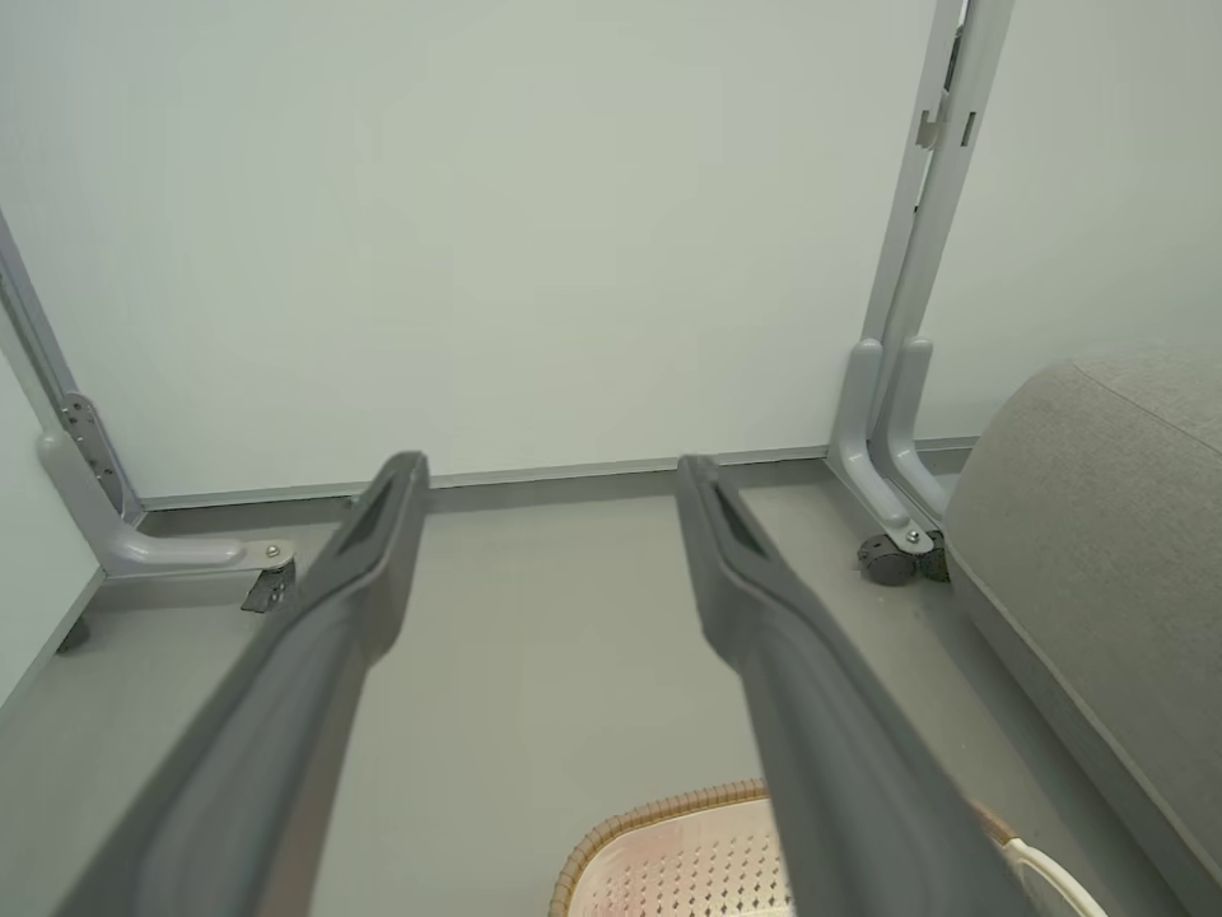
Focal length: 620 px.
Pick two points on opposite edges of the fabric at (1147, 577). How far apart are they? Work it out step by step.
Real span ≈ 38.8 cm
Opposite edges: (1147, 352), (1147, 851)
Span in pixels = 851 - 352 = 499 px
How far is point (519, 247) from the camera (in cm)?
68.7
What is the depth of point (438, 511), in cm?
90.1
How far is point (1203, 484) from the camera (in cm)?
40.6
